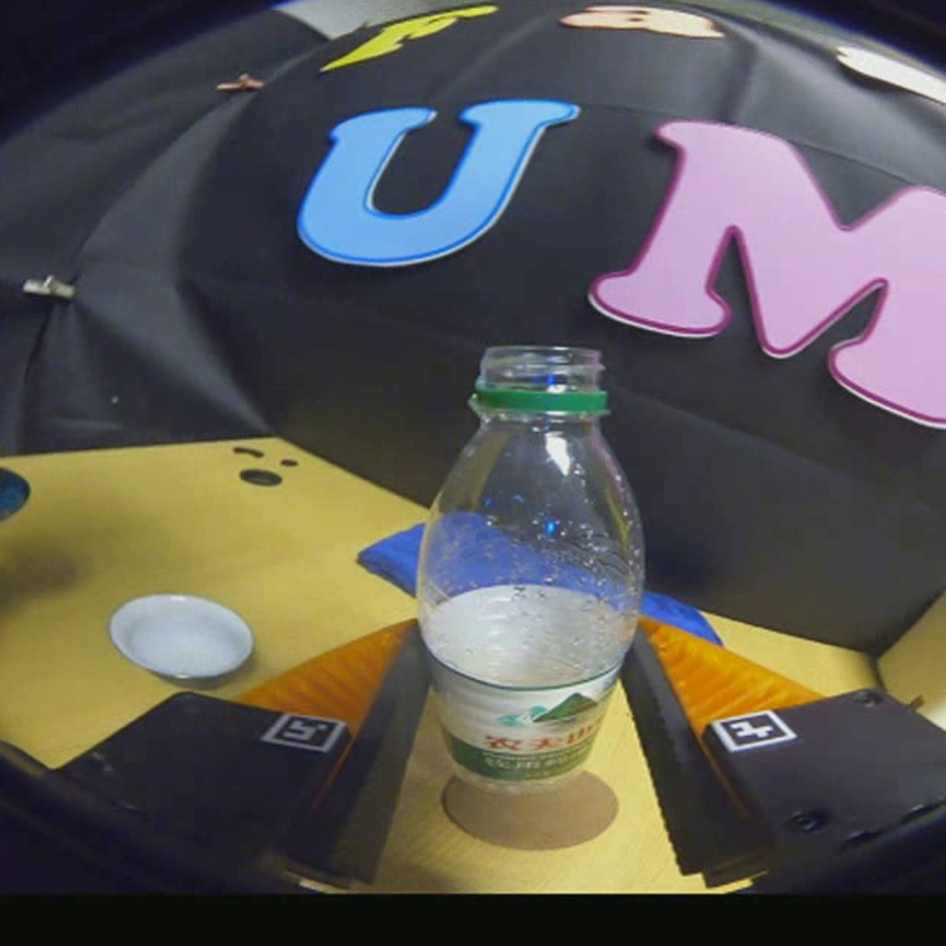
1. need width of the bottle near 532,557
2.3 in
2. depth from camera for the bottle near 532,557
4.3 in
